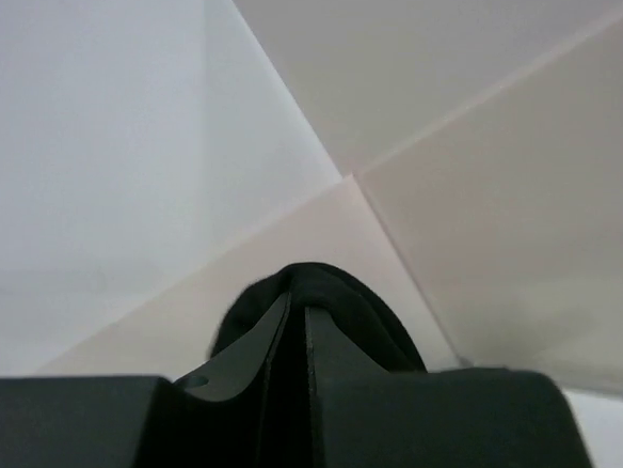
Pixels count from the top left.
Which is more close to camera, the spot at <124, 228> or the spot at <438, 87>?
the spot at <438, 87>
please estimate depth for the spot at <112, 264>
75.0 centimeters
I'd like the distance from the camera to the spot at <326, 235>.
94.4 centimeters
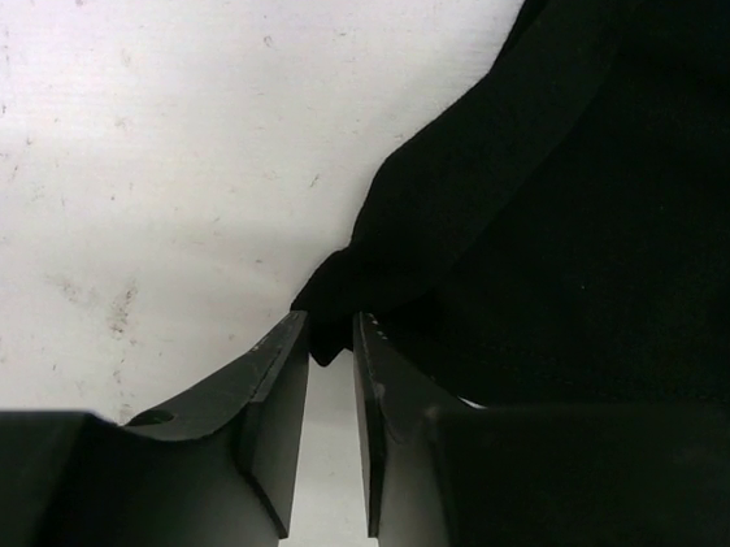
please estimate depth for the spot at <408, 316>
15.6 centimeters
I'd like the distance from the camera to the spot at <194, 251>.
16.7 centimeters
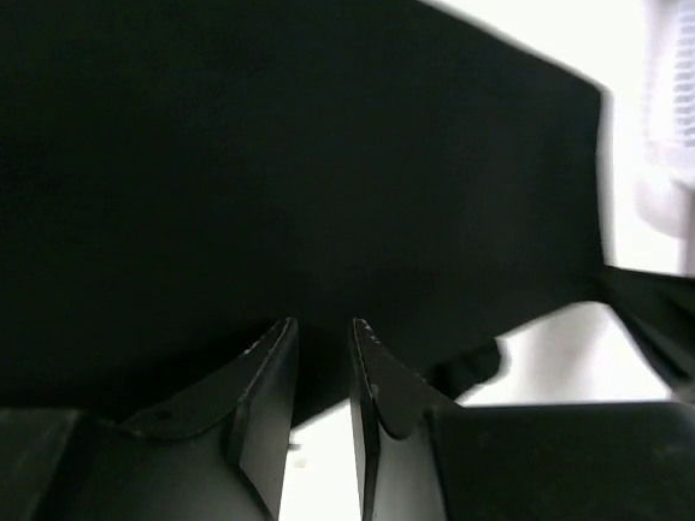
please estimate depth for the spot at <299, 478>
18.1 centimeters
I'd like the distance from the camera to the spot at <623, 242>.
42.9 centimeters
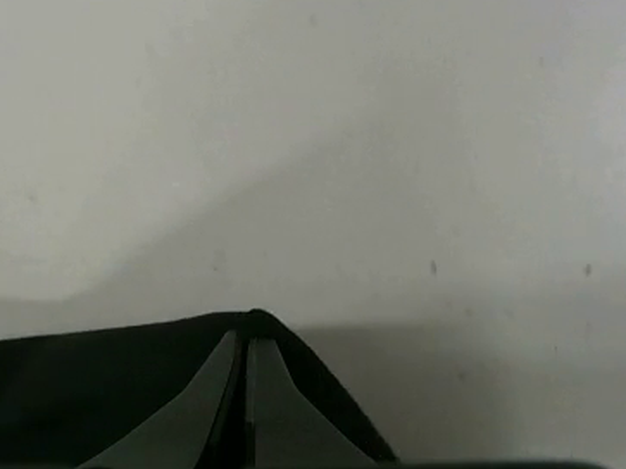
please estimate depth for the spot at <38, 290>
36.2 centimeters
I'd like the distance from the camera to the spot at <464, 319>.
24.4 centimeters
